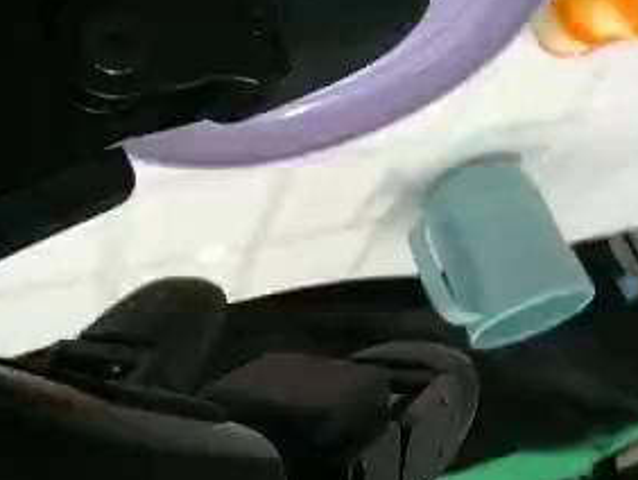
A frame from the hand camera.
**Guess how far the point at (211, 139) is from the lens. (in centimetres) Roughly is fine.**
The camera is 37 centimeters from the point at (211, 139).

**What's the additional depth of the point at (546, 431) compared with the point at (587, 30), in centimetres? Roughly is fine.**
About 68 centimeters further away.

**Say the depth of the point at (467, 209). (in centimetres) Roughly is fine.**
Maybe 52 centimeters.

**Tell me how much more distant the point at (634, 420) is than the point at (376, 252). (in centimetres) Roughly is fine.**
The point at (634, 420) sits 50 centimeters further back.

